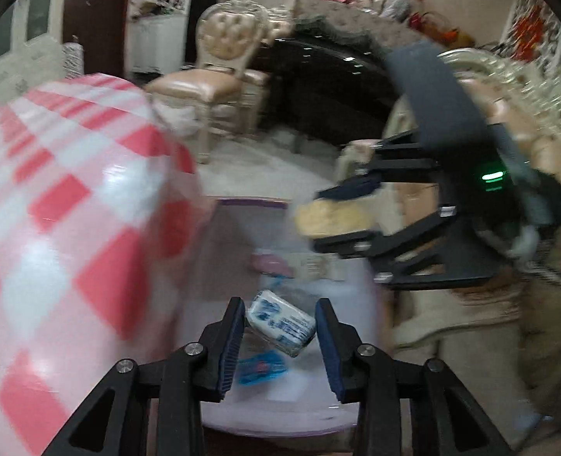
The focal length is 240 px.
viewer distance to the pale lilac box at 240,254 (centimeters) = 43.0
viewer distance to the spot at 177,243 (centimeters) = 22.1
viewer distance to the spot at 330,185 (centimeters) = 151.7
